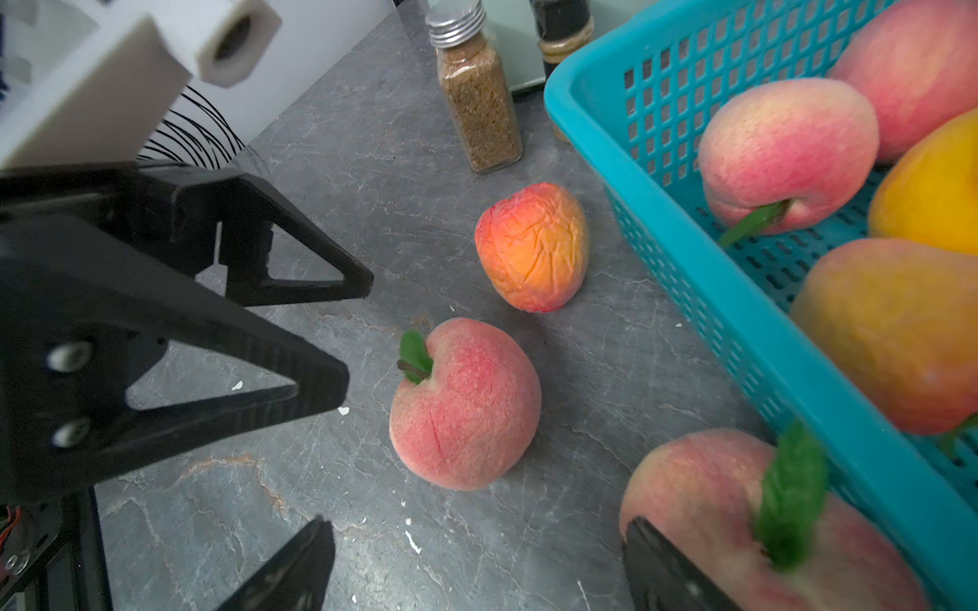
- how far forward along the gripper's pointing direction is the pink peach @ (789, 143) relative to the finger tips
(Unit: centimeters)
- 10.9 centimeters
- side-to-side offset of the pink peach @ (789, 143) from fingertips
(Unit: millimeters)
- right 141 millimeters
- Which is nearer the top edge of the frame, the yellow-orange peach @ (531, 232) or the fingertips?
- the yellow-orange peach @ (531, 232)
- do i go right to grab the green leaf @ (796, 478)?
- yep
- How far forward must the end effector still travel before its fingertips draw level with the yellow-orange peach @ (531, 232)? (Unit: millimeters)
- 121 millimeters
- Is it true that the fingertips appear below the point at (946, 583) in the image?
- nope
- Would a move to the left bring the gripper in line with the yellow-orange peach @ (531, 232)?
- nope
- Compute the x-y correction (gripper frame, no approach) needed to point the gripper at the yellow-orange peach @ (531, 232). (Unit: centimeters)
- right 2.7 centimeters, up 3.7 centimeters
